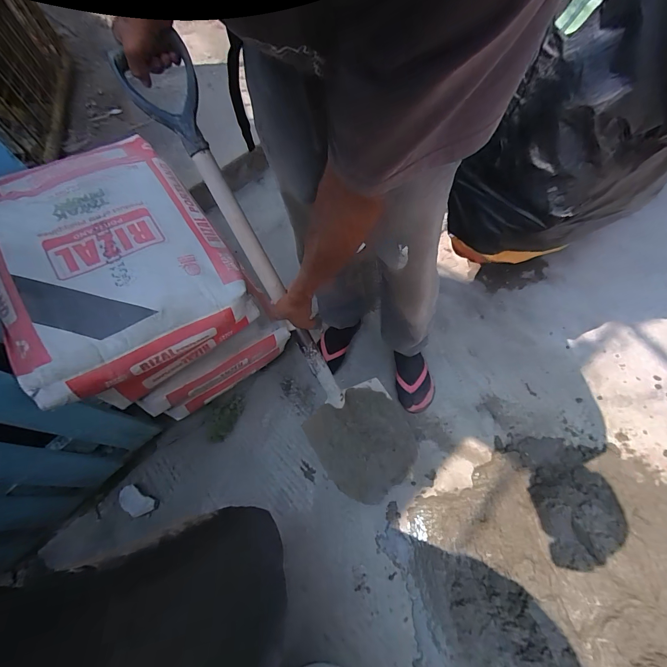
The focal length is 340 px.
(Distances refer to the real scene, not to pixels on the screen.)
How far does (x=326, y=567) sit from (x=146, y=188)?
1.01 metres

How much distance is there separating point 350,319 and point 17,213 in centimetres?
81.6

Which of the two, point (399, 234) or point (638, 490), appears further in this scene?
point (638, 490)

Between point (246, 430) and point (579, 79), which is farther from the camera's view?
point (246, 430)

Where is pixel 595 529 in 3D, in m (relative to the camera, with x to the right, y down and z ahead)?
(0.588, 0.440, 0.761)

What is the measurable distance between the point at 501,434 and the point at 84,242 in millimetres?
1121

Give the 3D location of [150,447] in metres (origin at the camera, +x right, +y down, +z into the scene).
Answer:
(-0.582, 0.362, 1.077)

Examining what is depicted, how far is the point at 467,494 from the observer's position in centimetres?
88.2

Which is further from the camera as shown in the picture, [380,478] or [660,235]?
[660,235]

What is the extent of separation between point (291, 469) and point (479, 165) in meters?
0.91

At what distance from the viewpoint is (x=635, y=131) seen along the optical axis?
0.61m

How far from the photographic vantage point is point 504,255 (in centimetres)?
84.4

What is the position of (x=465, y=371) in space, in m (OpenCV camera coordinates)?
(0.416, 0.120, 1.067)

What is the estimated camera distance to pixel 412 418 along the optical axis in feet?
3.32

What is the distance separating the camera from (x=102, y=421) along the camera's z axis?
833mm

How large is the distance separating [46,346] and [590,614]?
1.17 metres

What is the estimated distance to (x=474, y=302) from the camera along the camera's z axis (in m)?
1.18

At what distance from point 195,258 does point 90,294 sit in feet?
0.66

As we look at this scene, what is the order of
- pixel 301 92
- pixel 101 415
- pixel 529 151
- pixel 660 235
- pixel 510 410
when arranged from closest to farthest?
pixel 301 92 < pixel 529 151 < pixel 101 415 < pixel 510 410 < pixel 660 235

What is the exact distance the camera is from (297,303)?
23.34 inches

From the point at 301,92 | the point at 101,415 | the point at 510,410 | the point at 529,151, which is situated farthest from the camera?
the point at 510,410

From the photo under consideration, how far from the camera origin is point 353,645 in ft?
2.56

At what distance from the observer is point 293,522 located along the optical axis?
0.92 m
